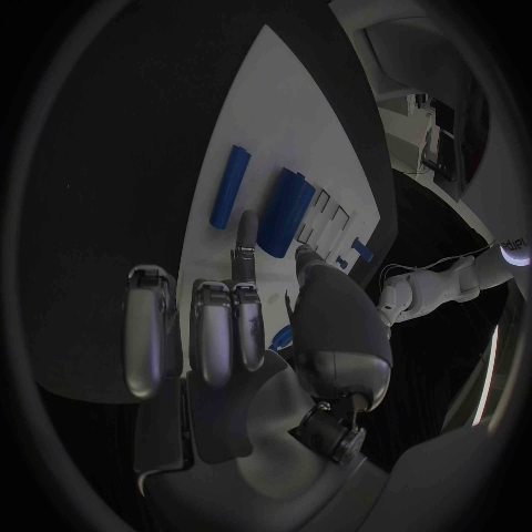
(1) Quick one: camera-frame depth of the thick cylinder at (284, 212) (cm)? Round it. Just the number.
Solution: 12
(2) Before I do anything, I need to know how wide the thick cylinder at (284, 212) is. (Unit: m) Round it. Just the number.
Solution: 0.03
